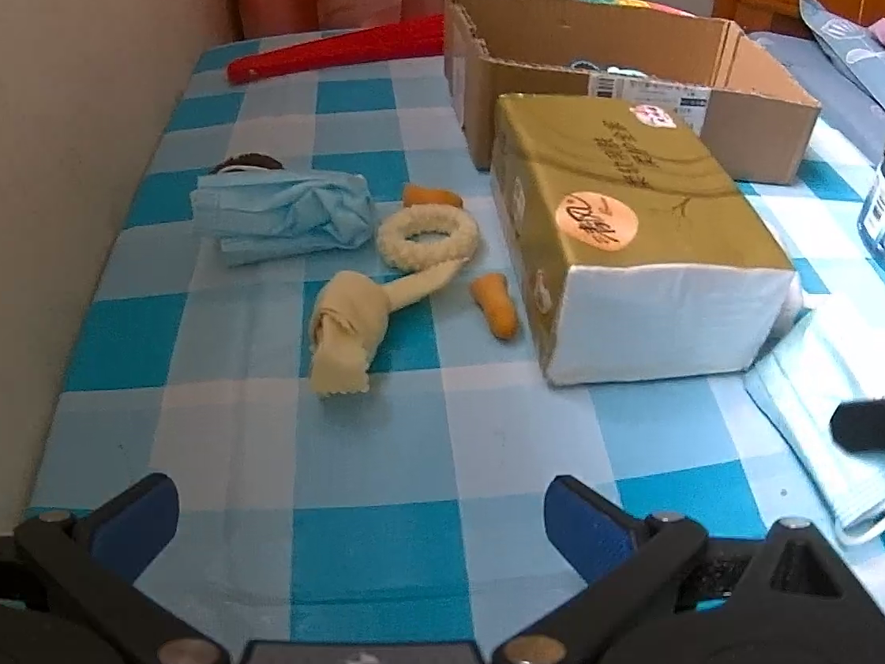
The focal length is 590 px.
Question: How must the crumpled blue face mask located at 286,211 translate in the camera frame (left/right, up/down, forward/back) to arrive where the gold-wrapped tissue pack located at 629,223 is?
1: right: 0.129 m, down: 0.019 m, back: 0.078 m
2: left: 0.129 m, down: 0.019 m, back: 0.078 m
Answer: 1

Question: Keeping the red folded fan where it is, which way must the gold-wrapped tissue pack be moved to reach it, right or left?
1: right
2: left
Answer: 2

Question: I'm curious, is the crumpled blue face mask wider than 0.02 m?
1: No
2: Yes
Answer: 2

